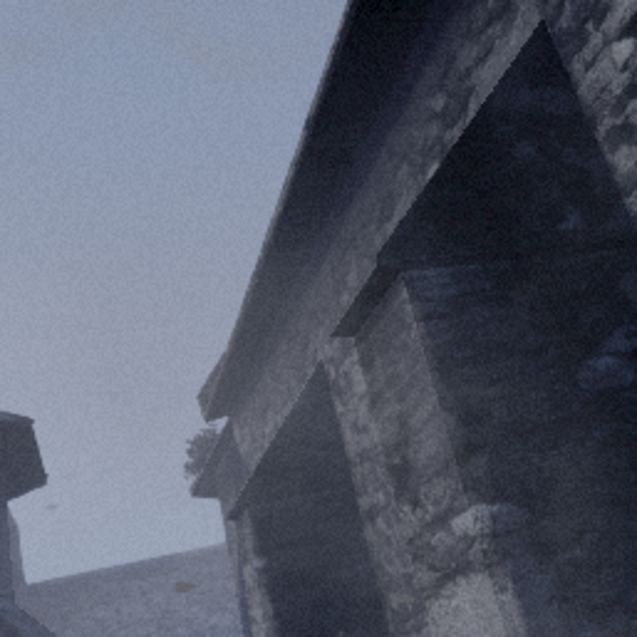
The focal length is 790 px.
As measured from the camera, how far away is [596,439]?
2.86 m

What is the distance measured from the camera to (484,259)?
3038 mm

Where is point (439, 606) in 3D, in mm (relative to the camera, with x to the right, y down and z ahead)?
(455, 1060, 2956)

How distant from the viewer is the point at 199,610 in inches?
1467

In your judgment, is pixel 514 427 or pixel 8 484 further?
pixel 8 484

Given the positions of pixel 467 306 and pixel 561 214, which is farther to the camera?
pixel 561 214

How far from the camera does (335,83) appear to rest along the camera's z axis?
518 centimetres

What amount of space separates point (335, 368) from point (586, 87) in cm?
408

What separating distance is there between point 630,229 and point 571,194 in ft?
0.94

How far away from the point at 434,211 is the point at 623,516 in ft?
4.26

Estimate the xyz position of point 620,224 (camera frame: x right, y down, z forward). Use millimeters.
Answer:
(1263, -395, 3258)

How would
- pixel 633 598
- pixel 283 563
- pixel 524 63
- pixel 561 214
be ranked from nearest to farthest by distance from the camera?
pixel 633 598 < pixel 561 214 < pixel 524 63 < pixel 283 563

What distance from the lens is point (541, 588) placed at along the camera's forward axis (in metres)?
2.59

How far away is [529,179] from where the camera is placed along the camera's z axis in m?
3.24

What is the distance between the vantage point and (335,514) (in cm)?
693

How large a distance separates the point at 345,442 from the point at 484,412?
438cm

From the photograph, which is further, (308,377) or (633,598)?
(308,377)

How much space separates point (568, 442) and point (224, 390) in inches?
324

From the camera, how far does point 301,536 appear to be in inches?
267

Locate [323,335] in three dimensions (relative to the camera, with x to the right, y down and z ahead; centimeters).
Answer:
(6, 15, 734)

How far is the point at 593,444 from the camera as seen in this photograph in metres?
2.85

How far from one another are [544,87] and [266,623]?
478cm

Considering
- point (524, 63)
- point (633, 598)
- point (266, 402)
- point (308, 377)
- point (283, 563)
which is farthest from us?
point (266, 402)
